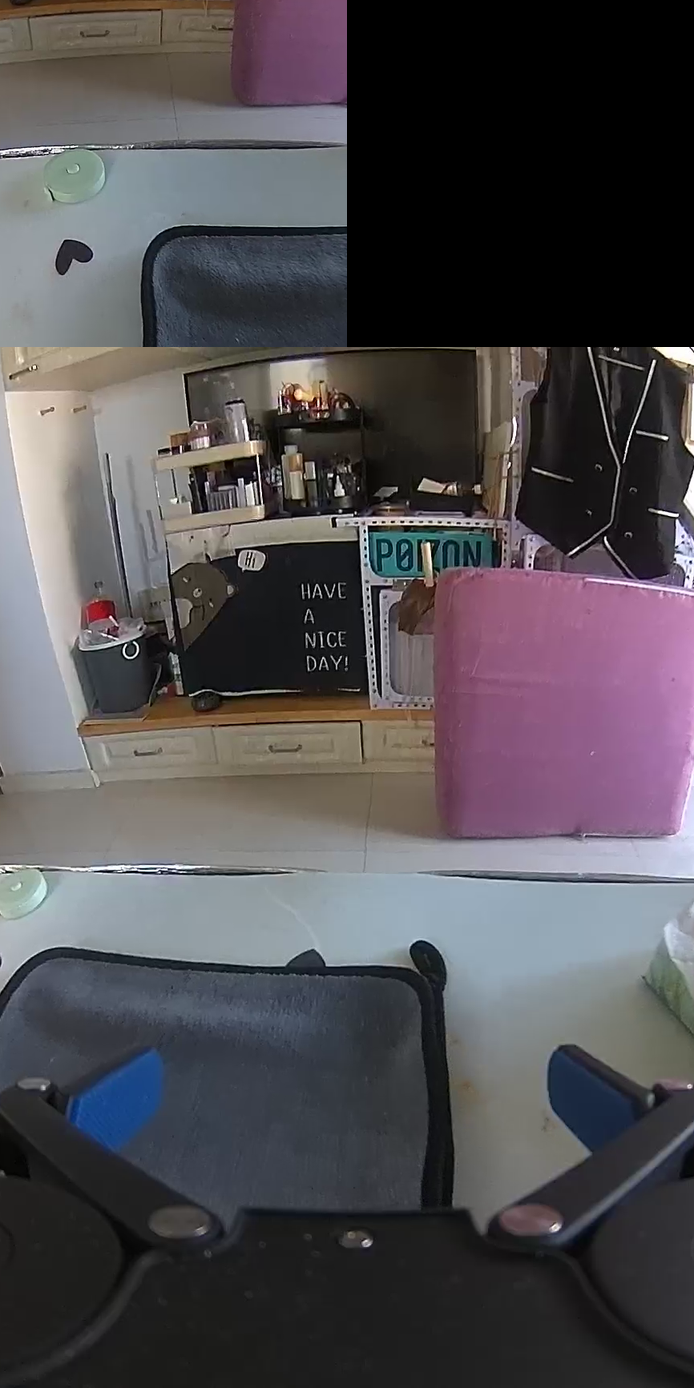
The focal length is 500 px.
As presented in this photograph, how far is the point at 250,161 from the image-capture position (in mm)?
432

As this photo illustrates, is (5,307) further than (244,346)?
Yes

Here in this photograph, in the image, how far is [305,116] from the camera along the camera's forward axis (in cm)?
169.6

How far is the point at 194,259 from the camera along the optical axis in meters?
0.34

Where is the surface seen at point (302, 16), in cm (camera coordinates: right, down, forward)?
(40.0, -51.1, 149.5)

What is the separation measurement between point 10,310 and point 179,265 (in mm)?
123

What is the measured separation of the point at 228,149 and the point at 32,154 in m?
0.17

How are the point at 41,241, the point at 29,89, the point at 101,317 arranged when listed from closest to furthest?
the point at 101,317 → the point at 41,241 → the point at 29,89

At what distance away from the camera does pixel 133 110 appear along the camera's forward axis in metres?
1.67

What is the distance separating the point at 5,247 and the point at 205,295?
157 mm

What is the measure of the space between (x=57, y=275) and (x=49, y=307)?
27mm

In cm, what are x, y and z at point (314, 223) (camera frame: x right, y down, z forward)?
(11.3, 3.9, 38.5)

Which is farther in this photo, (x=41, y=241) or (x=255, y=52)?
(x=255, y=52)

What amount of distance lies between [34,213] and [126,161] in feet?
0.30

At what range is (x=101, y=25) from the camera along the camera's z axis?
1777mm

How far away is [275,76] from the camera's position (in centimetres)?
163.2

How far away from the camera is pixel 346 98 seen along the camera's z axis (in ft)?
5.67

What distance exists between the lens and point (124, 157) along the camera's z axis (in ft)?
1.41

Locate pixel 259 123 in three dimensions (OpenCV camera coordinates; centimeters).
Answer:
(28.6, -17.4, 165.5)

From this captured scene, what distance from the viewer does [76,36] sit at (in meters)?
1.79

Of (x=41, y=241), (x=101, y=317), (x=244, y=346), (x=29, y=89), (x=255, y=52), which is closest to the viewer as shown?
(x=244, y=346)

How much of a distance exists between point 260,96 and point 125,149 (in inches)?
51.67

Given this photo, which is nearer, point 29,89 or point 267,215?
point 267,215
